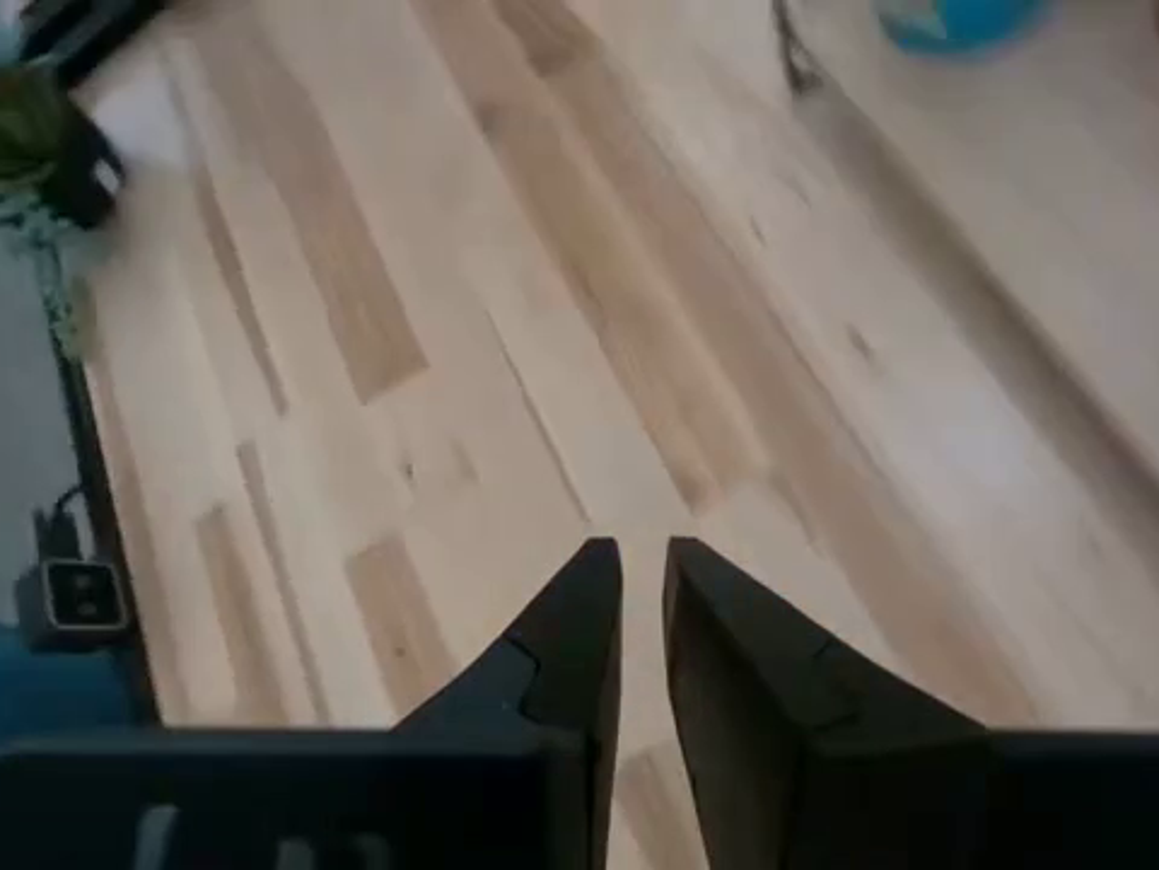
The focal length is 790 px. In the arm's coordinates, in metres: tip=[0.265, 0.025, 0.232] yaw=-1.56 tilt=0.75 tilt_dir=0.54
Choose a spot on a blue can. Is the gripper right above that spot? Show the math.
Blue can: at (942, 37)
Spot straight below the gripper: (852, 632)
Error right in the picture ≈ 0.060 m
Error up in the picture ≈ 0.230 m
Picture right, in the arm's axes = (cos(yaw), sin(yaw)) = (cos(-1.56), sin(-1.56)) = (0.011, -1.000)
Picture up, in the arm's axes = (-sin(yaw), cos(yaw)) = (1.000, 0.011)
Move = error right × picture right + error up × picture up = 0.060 × (0.011, -1.000) + 0.230 × (1.000, 0.011) = (0.231, -0.057) m
New position = tip + move = (0.265, 0.025) + (0.231, -0.057) = (0.496, -0.032) m
Distance to move = √(0.231² + (-0.057)²) = 0.238 m
Lined up (within 0.02 m)? 0.238 ≥ 0.02, so no
